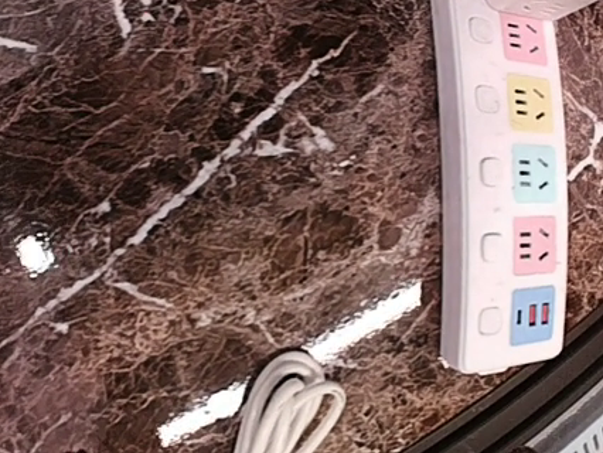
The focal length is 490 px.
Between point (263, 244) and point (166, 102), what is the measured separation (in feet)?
0.31

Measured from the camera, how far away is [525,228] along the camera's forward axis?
261mm

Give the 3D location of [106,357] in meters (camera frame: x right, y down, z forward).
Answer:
(-0.108, 0.073, 0.250)

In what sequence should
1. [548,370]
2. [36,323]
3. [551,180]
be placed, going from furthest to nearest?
[548,370]
[551,180]
[36,323]

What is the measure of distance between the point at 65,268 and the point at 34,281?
0.068 feet

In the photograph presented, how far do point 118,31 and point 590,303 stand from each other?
0.36m

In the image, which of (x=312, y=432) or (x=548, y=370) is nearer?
(x=312, y=432)

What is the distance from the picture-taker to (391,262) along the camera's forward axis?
278mm

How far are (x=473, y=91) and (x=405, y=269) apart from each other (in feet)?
0.36

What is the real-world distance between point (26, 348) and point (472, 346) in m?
0.25

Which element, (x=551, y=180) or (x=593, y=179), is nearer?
(x=551, y=180)

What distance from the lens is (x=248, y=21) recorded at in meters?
0.26

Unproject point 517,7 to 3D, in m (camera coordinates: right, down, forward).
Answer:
(0.126, -0.126, 0.243)

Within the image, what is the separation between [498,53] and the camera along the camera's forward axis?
25.5cm

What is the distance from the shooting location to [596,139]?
12.06 inches

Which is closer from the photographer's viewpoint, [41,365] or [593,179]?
[41,365]

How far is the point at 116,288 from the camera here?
25.0 centimetres

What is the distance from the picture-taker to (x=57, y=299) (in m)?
0.24

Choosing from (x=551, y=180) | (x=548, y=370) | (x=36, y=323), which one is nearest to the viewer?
(x=36, y=323)

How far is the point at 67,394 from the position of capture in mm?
245

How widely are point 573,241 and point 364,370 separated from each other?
0.17 meters

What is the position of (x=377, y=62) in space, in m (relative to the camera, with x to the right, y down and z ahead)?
(0.045, -0.096, 0.273)

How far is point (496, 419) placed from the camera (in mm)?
297
